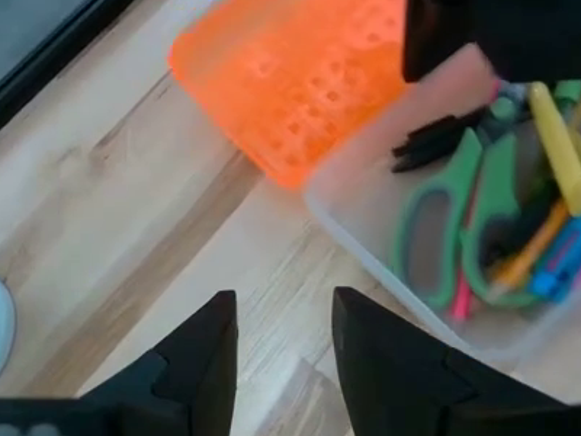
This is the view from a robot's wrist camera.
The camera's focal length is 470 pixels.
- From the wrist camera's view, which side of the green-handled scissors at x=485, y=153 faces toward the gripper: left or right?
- Left.
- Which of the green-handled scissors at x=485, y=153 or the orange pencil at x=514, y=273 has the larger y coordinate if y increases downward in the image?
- The orange pencil.
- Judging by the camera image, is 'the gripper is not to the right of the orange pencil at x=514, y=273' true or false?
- True.
